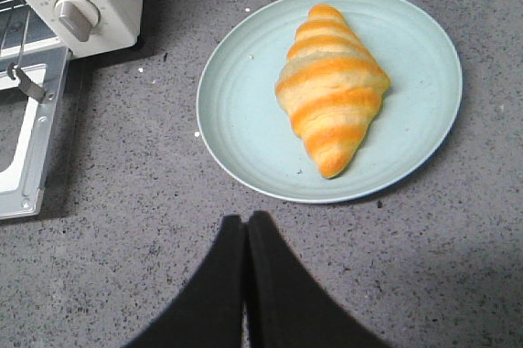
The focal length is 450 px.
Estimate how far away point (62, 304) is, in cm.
33.5
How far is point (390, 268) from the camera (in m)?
0.288
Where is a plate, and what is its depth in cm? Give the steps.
Pixel: (245, 130)
Opposite edges: (197, 94), (460, 94)
Span in pixels = 460 - 197 = 263 px
Actual span ≈ 20.0 cm
Depth = focal length * actual span / span in pixels = 450 * 20.0 / 263 = 34.2 cm
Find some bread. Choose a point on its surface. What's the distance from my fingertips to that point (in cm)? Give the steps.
Where the fingertips would meet: at (252, 247), depth ≈ 11.7 cm
Bread: at (331, 85), depth ≈ 31.9 cm
Forward = object depth - fingertip depth = 31.9 - 11.7 = 20.2 cm
Right of the fingertips ≈ 5.7 cm
Down from the fingertips ≈ -6.1 cm
Straight-line distance = sqrt(forward^2 + right^2 + down^2) = sqrt(20.2^2 + 5.7^2 + (-6.1)^2) = 21.9 cm
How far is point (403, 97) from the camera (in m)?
0.348
